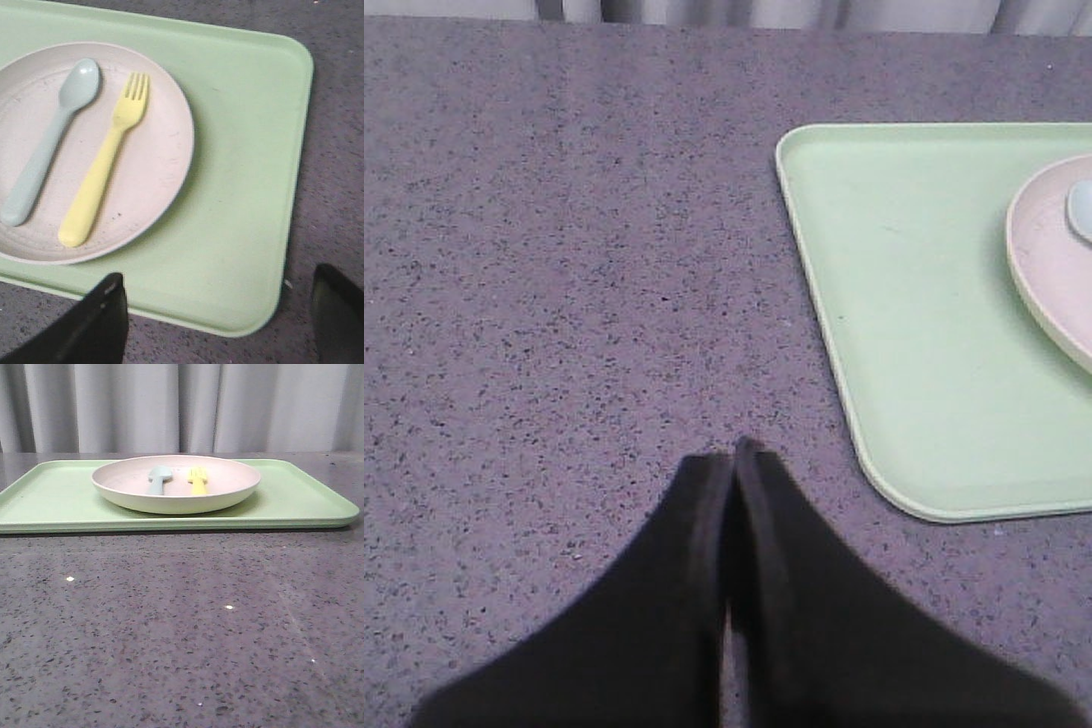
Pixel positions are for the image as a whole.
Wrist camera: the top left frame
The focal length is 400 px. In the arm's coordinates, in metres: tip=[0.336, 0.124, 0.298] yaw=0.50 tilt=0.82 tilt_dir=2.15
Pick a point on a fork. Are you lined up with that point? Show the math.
Fork: pixel (104, 173)
Spot straight below the gripper: (249, 351)
Gap right in the picture ≈ -0.110 m
Gap up in the picture ≈ 0.135 m
Picture right, in the arm's axes = (cos(yaw), sin(yaw)) = (cos(0.50), sin(0.50)) = (0.878, 0.479)
Picture up, in the arm's axes = (-sin(yaw), cos(yaw)) = (-0.479, 0.878)
Move = gap right × picture right + gap up × picture up = -0.110 × (0.878, 0.479) + 0.135 × (-0.479, 0.878) = (-0.161, 0.066) m
Goal = tip + move = (0.336, 0.124) + (-0.161, 0.066) = (0.175, 0.190) m
Length of the move = √((-0.161)² + 0.066²) = 0.174 m
Lined up (within 0.02 m)? 0.174 ≥ 0.02, so no
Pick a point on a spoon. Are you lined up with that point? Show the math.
Spoon: pixel (47, 141)
Spot straight below the gripper: (249, 351)
Gap right in the picture ≈ -0.159 m
Gap up in the picture ≈ 0.164 m
Picture right, in the arm's axes = (cos(yaw), sin(yaw)) = (cos(0.50), sin(0.50)) = (0.878, 0.479)
Picture up, in the arm's axes = (-sin(yaw), cos(yaw)) = (-0.479, 0.878)
Move = gap right × picture right + gap up × picture up = -0.159 × (0.878, 0.479) + 0.164 × (-0.479, 0.878) = (-0.218, 0.068) m
Goal = tip + move = (0.336, 0.124) + (-0.218, 0.068) = (0.118, 0.192) m
Length of the move = √((-0.218)² + 0.068²) = 0.228 m
Lined up (within 0.02 m)? 0.228 ≥ 0.02, so no
